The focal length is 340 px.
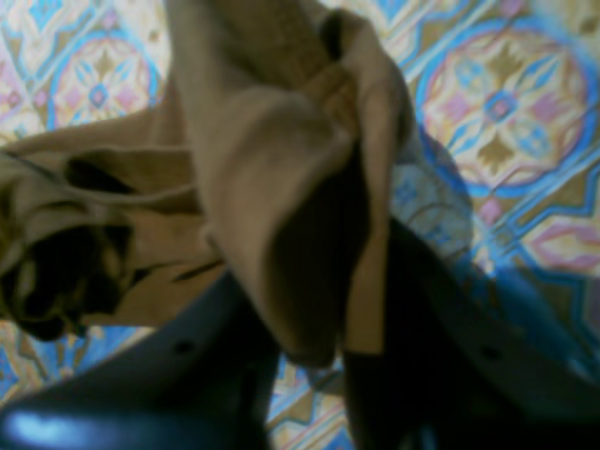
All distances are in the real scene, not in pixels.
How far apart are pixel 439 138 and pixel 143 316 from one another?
0.184m

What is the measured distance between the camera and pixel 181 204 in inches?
6.99

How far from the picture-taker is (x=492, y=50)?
0.545ft

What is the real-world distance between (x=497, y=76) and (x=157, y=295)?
0.211 m

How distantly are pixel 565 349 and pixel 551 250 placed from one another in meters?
0.048

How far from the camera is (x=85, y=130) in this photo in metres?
0.203

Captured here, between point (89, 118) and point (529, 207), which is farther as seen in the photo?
point (89, 118)

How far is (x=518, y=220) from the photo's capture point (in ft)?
0.526

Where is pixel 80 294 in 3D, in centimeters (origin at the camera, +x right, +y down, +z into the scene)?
(-11.6, 3.7, 19.5)

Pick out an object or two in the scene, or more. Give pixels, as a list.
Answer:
- t-shirt [285,187]

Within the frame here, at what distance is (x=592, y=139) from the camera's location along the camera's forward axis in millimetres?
152

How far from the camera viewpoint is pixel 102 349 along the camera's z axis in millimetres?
208

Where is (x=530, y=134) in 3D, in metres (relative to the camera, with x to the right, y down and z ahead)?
(0.115, -0.045, 0.160)

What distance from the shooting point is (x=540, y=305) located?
15.7 centimetres

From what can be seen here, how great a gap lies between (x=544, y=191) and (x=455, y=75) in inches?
2.94

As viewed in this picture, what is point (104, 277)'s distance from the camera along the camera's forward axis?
0.192m
